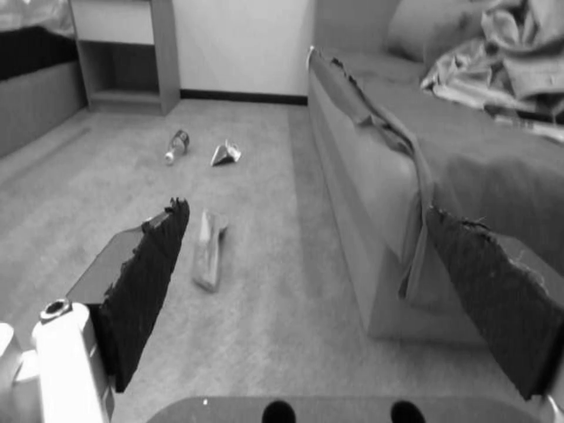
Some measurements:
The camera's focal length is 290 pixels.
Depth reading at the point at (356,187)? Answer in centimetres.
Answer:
58.8
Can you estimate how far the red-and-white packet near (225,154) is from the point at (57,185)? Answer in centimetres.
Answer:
57.0
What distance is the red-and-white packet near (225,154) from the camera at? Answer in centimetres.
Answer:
115.6
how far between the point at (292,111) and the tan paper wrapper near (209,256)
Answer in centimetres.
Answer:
125.3
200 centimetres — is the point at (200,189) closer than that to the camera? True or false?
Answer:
true
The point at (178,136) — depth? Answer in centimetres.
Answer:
116.8
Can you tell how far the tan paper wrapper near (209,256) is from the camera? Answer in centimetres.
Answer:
65.2
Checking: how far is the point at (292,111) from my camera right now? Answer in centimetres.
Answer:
175.8
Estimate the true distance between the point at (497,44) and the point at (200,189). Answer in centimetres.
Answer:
89.3
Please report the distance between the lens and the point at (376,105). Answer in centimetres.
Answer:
58.5
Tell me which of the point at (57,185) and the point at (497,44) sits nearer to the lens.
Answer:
point at (497,44)
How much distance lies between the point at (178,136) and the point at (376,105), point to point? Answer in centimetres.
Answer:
85.2
